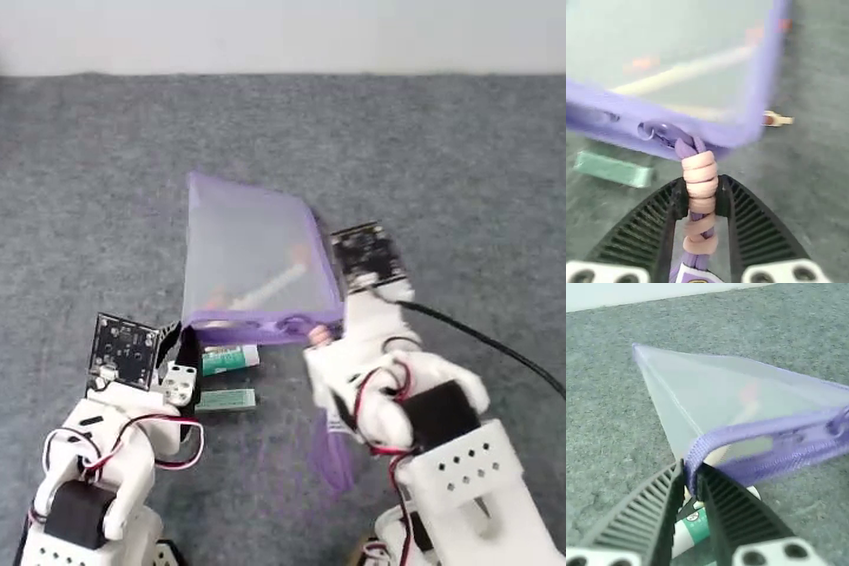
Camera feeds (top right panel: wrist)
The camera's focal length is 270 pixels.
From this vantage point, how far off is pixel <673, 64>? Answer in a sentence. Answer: Pixel <673, 64> lies at roughly 0.240m from the camera.
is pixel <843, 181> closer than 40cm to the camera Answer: yes
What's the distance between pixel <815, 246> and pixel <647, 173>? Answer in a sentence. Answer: From pixel <815, 246> to pixel <647, 173> it is 0.141m.
